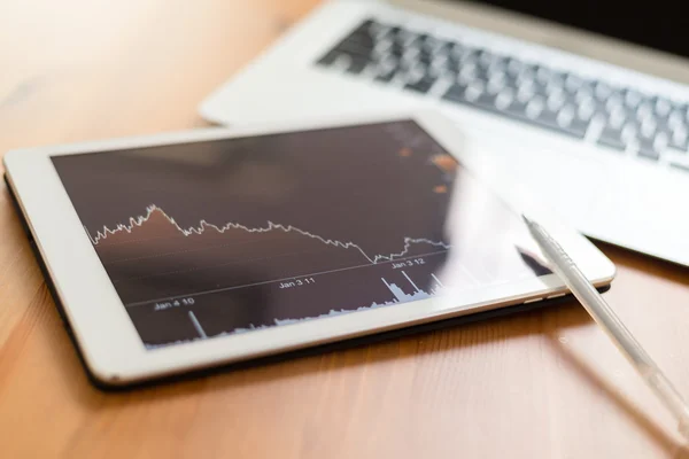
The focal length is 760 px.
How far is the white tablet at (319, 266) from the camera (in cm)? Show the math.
Endpoints: (57, 305), (520, 212)
Real size: about 28.9 cm
Apparent size = sqrt((520 - 57)^2 + (305 - 212)^2) = 472 px
Depth = focal length * real size / apparent size = 760 * 28.9 / 472 = 46.5 cm
